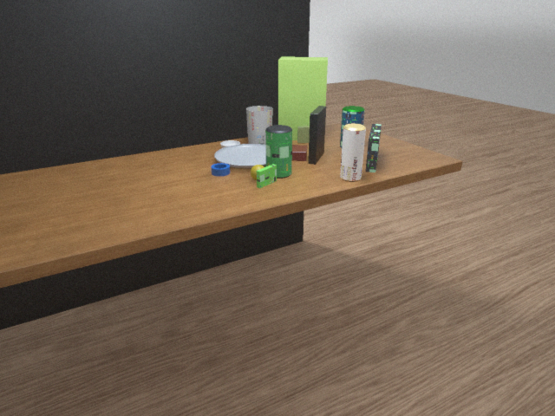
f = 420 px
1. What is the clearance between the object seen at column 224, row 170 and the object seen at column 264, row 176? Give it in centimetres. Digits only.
11.3
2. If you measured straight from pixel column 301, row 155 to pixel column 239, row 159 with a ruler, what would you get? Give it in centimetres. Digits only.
17.4
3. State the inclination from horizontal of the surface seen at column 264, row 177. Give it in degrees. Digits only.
90
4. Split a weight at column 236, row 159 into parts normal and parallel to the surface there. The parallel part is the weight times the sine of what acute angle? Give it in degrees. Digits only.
5
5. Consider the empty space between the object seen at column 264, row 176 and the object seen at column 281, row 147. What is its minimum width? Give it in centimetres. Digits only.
1.0
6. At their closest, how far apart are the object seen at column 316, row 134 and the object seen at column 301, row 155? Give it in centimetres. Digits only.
1.0
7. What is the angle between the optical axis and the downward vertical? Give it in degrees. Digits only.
64
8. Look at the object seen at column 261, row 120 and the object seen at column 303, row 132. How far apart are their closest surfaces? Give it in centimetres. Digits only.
8.2
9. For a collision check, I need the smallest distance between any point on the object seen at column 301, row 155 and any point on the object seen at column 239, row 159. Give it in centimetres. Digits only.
1.8
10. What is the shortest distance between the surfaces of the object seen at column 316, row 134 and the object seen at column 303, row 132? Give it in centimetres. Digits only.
9.8
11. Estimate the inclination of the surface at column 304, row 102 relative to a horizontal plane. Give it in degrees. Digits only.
90
